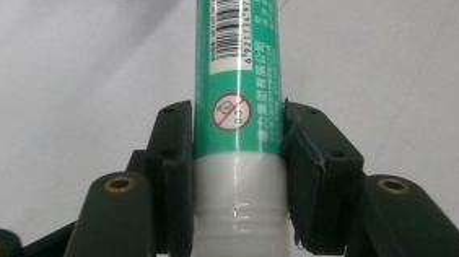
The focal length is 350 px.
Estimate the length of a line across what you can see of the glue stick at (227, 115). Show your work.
Actual size ~ 2.1 cm
Edges: (196, 115), (282, 115)
Size in pixels = 282 - 196 = 86 px
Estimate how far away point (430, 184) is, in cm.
18.4
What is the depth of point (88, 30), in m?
0.202
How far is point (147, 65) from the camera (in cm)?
19.6
